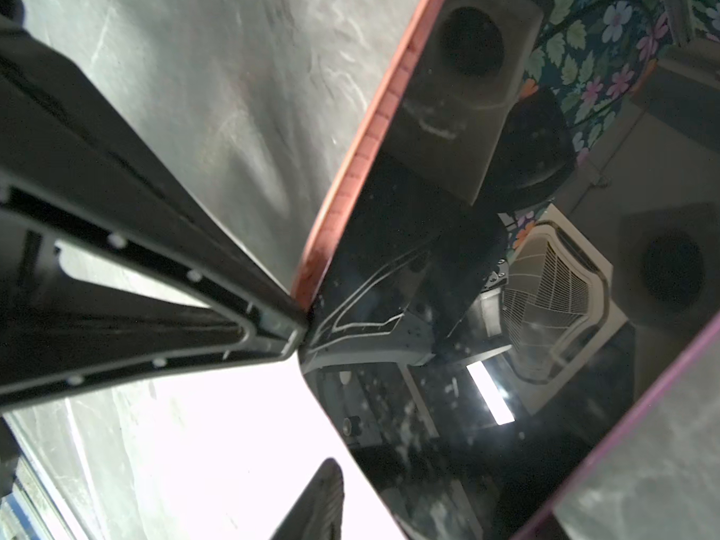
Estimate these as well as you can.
How far away does the point at (663, 460) sit from the point where this was shot in centimetres? A rough figure will do. -> 7
How far away does the point at (118, 216) sit from the point where this was shot in centimetres? A rough figure will do. -> 7
How far away does the point at (254, 459) sit from the point where this was shot in centimetres? A rough figure will do. -> 14
